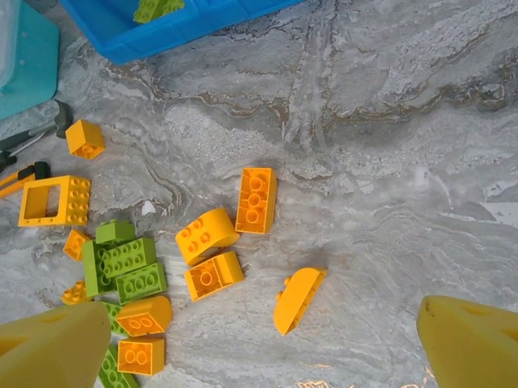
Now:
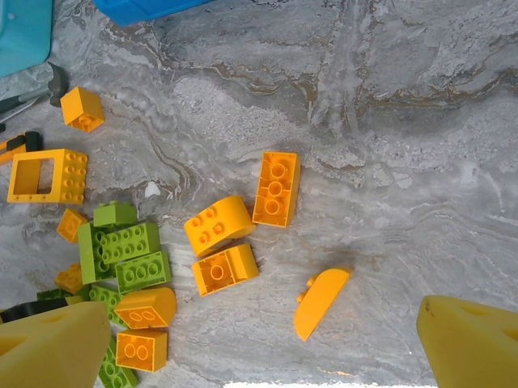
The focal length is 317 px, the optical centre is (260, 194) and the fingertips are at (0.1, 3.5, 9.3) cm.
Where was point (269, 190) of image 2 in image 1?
[249, 201]
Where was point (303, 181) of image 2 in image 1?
[279, 192]
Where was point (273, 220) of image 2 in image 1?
[254, 228]
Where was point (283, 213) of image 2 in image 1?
[262, 221]
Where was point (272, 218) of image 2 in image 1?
[252, 226]
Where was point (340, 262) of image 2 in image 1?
[315, 263]
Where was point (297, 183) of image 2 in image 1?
[274, 195]
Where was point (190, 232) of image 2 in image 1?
[180, 242]
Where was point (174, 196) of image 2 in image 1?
[168, 212]
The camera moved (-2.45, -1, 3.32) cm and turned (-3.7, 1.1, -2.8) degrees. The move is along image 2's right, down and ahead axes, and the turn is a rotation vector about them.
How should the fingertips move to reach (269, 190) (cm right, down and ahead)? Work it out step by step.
Same point in image 1: (249, 201)
Lens distortion: small
Without the rotation = (249, 201) rotated by (3.7, -1.1, 2.8) degrees = (243, 180)
Disparity in x = 243 - 269 = -26 px
Pixels from centre = 243 - 260 = -17 px
Depth = (focal length * move right - pixels from centre * move ahead) / disparity = (317 * (-2.45) - (-17) * 3.32) / (-26) = (-776.65 - (-56.44)) / (-26) = -720.21 / (-26) = 27.7 cm
Right of the camera = (x - centre x) * depth / focal length = (269 - 260) * 27.7 / 317 = 0.8 cm
Down from the camera = (y - centre y) * depth / focal length = (190 - 194) * 27.7 / 317 = -0.3 cm
Offset = (right, down, depth) - fingertips = (0.8, -0.3, 27.7) - (0.1, 3.5, 9.3) = (0.7, -3.8, 18.4) cm
Between the fingers? no
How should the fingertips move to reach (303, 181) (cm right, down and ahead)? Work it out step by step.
Same point in image 1: (279, 192)
Lens distortion: small
Without the rotation = (279, 192) rotated by (3.7, -1.1, 2.8) degrees = (274, 172)
Disparity in x = 274 - 303 = -29 px
Pixels from centre = 274 - 260 = 14 px
Depth = (focal length * move right - pixels from centre * move ahead) / disparity = (317 * (-2.45) - 14 * 3.32) / (-29) = (-776.65 - 46.48) / (-29) = -823.13 / (-29) = 28.4 cm
Right of the camera = (x - centre x) * depth / focal length = (303 - 260) * 28.4 / 317 = 3.9 cm
Down from the camera = (y - centre y) * depth / focal length = (181 - 194) * 28.4 / 317 = -1.2 cm
Offset = (right, down, depth) - fingertips = (3.9, -1.2, 28.4) - (0.1, 3.5, 9.3) = (3.8, -4.7, 19.1) cm
Between the fingers? no
